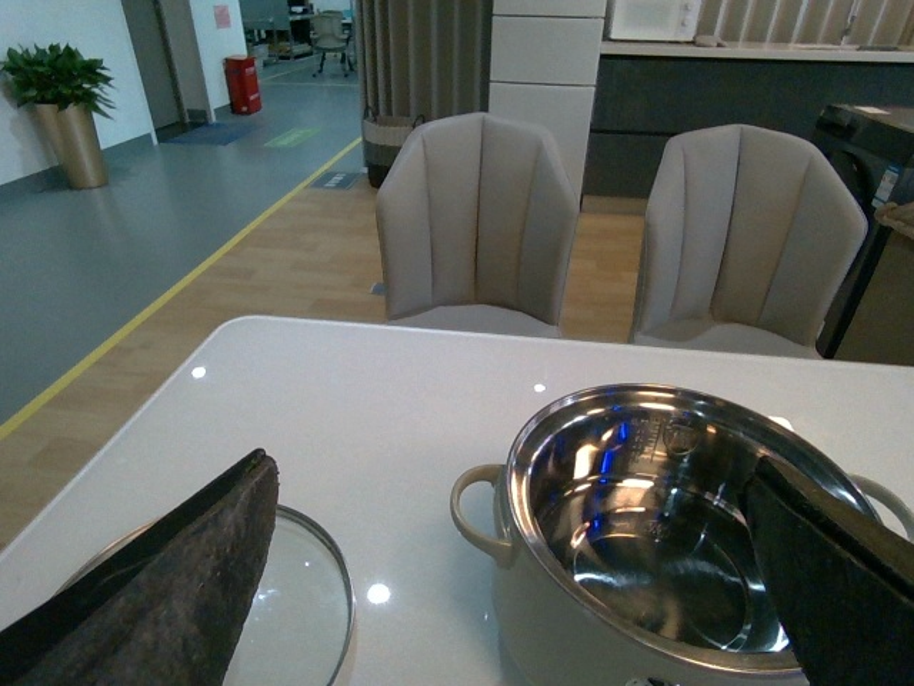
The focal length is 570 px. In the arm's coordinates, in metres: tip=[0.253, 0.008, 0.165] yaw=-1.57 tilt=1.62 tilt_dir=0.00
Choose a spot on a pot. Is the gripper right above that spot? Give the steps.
Pot: pixel (657, 536)
Going straight down, the gripper lands: below the image
Gap right in the image ~ 0.165 m
Gap up in the image ~ 0.264 m
Image right, in the arm's axes = (cos(yaw), sin(yaw)) = (cos(-1.57), sin(-1.57)) = (0.001, -1.000)
Image up, in the arm's axes = (-sin(yaw), cos(yaw)) = (1.000, 0.001)
Move = gap right * image right + gap up * image up = 0.165 * (0.001, -1.000) + 0.264 * (1.000, 0.001) = (0.264, -0.165) m
New position = tip + move = (0.253, 0.008) + (0.264, -0.165) = (0.517, -0.157) m
Distance to move = sqrt(0.264**2 + (-0.165)**2) = 0.311 m
Lined up (within 0.02 m)? 0.311 >= 0.02, so no
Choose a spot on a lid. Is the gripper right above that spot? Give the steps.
Lid: pixel (307, 602)
Going straight down, the gripper lands: below the image
Gap right in the image ~ -0.121 m
Gap up in the image ~ 0.238 m
Image right, in the arm's axes = (cos(yaw), sin(yaw)) = (cos(-1.57), sin(-1.57)) = (0.001, -1.000)
Image up, in the arm's axes = (-sin(yaw), cos(yaw)) = (1.000, 0.001)
Move = gap right * image right + gap up * image up = -0.121 * (0.001, -1.000) + 0.238 * (1.000, 0.001) = (0.238, 0.121) m
New position = tip + move = (0.253, 0.008) + (0.238, 0.121) = (0.491, 0.129) m
Distance to move = sqrt(0.238**2 + 0.121**2) = 0.267 m
Lined up (within 0.02 m)? 0.267 >= 0.02, so no
